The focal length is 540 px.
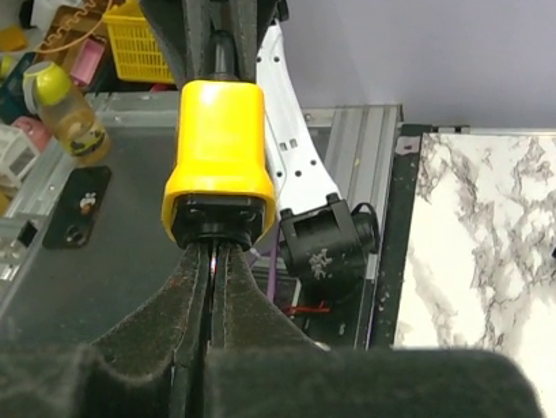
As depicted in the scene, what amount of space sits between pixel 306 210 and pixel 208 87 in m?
0.379

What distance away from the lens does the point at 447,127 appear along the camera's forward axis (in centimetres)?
75.7

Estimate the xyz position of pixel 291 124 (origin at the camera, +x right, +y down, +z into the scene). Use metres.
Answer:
(0.013, -0.082, 0.519)

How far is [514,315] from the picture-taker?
56.5cm

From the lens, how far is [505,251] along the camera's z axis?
0.609m

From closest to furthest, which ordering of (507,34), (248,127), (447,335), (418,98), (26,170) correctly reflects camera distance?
(248,127)
(447,335)
(507,34)
(418,98)
(26,170)

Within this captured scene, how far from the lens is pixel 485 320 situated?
1.866ft

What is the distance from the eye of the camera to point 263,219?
139 mm

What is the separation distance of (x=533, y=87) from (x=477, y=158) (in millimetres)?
114

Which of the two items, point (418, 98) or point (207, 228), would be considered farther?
point (418, 98)

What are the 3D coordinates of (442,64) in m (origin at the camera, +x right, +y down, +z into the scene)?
(0.211, -0.186, 0.695)

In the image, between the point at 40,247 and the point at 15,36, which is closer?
the point at 40,247

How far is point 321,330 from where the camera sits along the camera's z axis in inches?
23.49

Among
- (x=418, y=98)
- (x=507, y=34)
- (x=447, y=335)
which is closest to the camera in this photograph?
(x=447, y=335)

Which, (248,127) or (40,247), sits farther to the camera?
(40,247)

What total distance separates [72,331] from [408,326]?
410mm

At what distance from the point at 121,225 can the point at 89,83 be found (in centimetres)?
138.6

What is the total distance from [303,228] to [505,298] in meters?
0.234

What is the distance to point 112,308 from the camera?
26.63 inches

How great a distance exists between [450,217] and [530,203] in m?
0.090

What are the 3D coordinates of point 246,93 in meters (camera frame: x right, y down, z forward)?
(-0.008, -0.031, 0.141)

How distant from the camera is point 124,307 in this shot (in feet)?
2.212

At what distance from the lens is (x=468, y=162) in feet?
2.269
